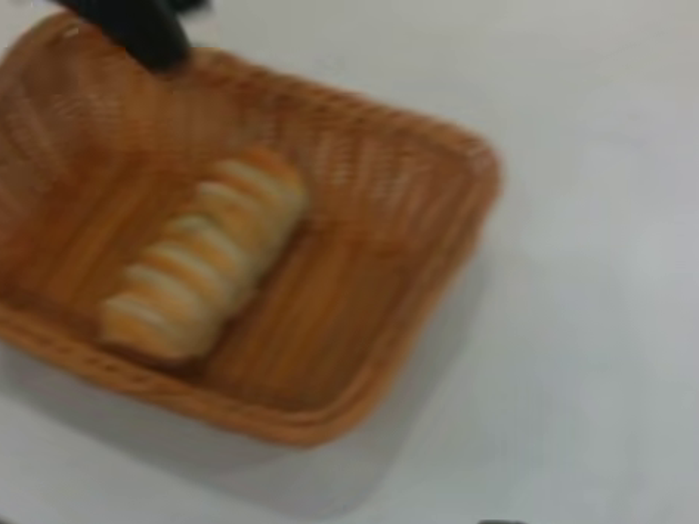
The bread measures 60 millimeters across.
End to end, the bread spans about 135 millimeters.
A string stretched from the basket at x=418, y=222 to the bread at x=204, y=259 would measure 123 millimeters.
